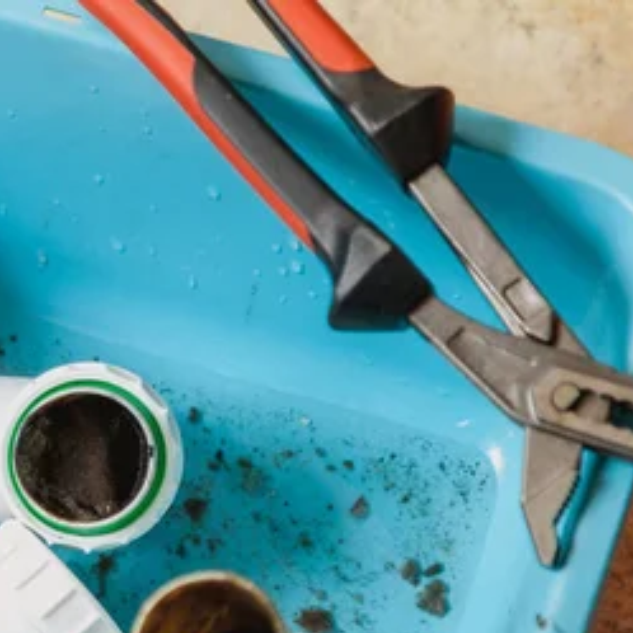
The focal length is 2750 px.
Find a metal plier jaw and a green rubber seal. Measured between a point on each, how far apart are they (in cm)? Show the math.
Metal plier jaw: pixel (611, 423), depth ≈ 65.1 cm
Green rubber seal: pixel (138, 502), depth ≈ 72.5 cm
Gap across the image ≈ 11.0 cm
Depth gap = 72.5 − 65.1 = 7.4 cm
Straight-line distance = √(gap across the image² + depth gap²) = √(11.0² + 7.4²) = 13.3 cm
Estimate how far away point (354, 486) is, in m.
0.76
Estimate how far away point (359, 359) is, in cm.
76.1
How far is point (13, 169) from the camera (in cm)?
75.8
